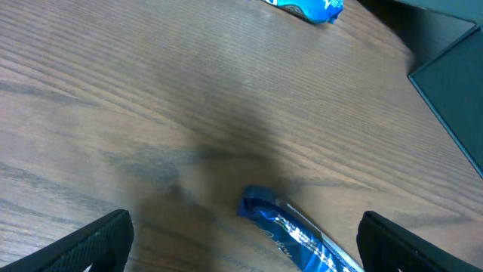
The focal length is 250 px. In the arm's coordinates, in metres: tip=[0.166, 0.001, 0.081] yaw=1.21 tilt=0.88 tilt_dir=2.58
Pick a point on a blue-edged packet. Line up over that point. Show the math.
Blue-edged packet: pixel (303, 242)
Spot straight below the gripper: (210, 230)
Offset right in the picture ≈ 0.063 m
Offset up in the picture ≈ -0.007 m
Picture right, in the arm's axes = (cos(yaw), sin(yaw)) = (cos(1.21), sin(1.21)) = (0.353, 0.936)
Picture up, in the arm's axes = (-sin(yaw), cos(yaw)) = (-0.936, 0.353)
Move = offset right × picture right + offset up × picture up = 0.063 × (0.353, 0.936) + (-0.007) × (-0.936, 0.353) = (0.029, 0.056) m
Goal = tip + move = (0.166, 0.001) + (0.029, 0.056) = (0.195, 0.057) m
Length of the move = √(0.029² + 0.056²) = 0.063 m
Already lined up (within 0.02 m)? 0.063 ≥ 0.02, so no
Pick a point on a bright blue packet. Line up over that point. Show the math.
Bright blue packet: pixel (319, 11)
Spot straight below the gripper: (210, 230)
Offset right in the picture ≈ 0.105 m
Offset up in the picture ≈ 0.230 m
Picture right, in the arm's axes = (cos(yaw), sin(yaw)) = (cos(1.21), sin(1.21)) = (0.353, 0.936)
Picture up, in the arm's axes = (-sin(yaw), cos(yaw)) = (-0.936, 0.353)
Move = offset right × picture right + offset up × picture up = 0.105 × (0.353, 0.936) + 0.230 × (-0.936, 0.353) = (-0.178, 0.179) m
Goal = tip + move = (0.166, 0.001) + (-0.178, 0.179) = (-0.012, 0.180) m
Length of the move = √((-0.178)² + 0.179²) = 0.252 m
Already lined up (within 0.02 m)? 0.252 ≥ 0.02, so no
